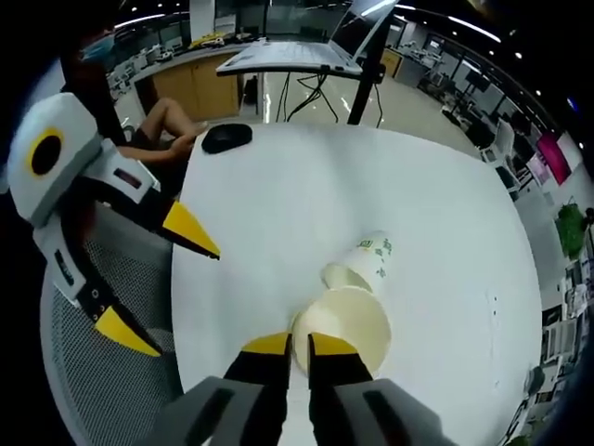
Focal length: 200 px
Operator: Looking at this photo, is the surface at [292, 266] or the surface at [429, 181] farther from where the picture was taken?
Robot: The surface at [429, 181].
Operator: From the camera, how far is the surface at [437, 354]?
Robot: 8.3 inches.
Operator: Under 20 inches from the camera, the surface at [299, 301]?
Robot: Yep.
